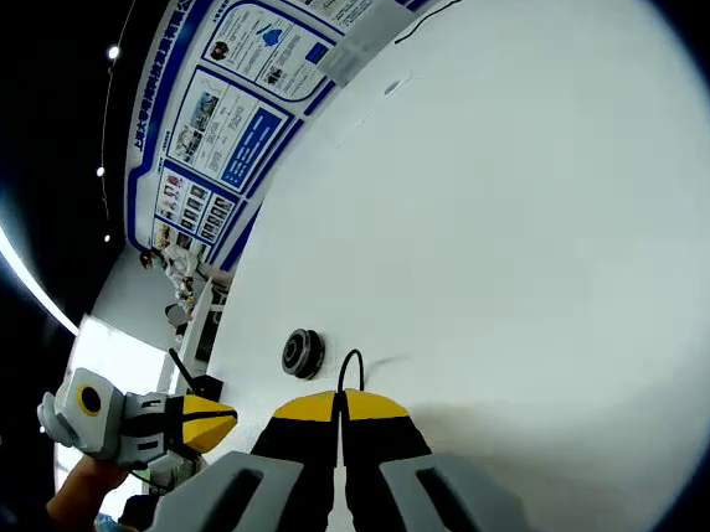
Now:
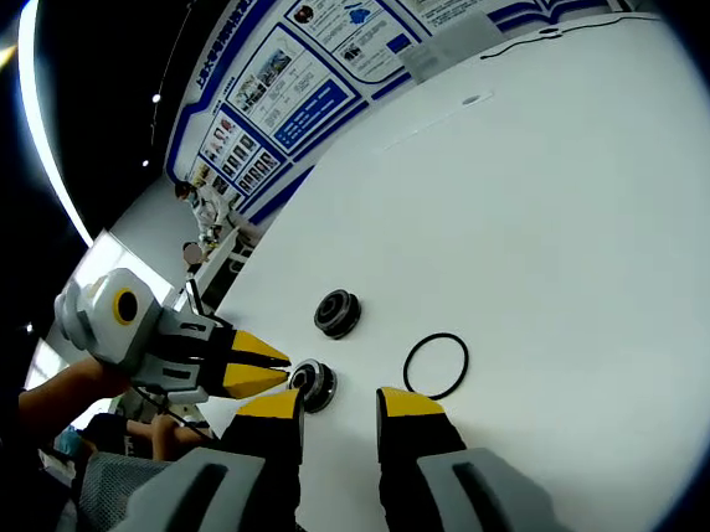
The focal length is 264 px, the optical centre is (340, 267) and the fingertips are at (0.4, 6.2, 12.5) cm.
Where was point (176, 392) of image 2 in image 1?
[153, 461]
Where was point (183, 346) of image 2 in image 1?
[146, 422]
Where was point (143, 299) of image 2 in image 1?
[103, 390]
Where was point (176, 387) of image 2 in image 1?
[151, 457]
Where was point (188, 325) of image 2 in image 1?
[147, 403]
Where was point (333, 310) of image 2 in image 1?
[296, 352]
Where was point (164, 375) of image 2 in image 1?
[139, 450]
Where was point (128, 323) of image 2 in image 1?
[96, 414]
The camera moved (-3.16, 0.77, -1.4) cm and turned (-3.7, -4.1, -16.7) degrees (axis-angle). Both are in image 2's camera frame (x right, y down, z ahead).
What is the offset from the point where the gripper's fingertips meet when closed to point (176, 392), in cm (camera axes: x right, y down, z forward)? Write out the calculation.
In image 1: (153, 461)
Lens distortion: too large to triangulate
Estimated depth ≈ 15.3 cm
Right of the camera ≈ -12.2 cm
Down from the camera ≈ 9.4 cm
From the fingertips = (right, down, depth) - fingertips = (-12.2, 9.4, 15.3) - (0.4, 6.2, 12.5) = (-12.6, 3.2, 2.8) cm
Between the fingers? no
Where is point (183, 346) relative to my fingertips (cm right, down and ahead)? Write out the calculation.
In image 1: (146, 422)
Lens distortion: too large to triangulate
Estimated depth ≈ 18.9 cm
Right of the camera ≈ -13.4 cm
Down from the camera ≈ 6.8 cm
From the fingertips = (right, down, depth) - fingertips = (-13.4, 6.8, 18.9) - (0.4, 6.2, 12.5) = (-13.8, 0.6, 6.4) cm
Between the fingers? no
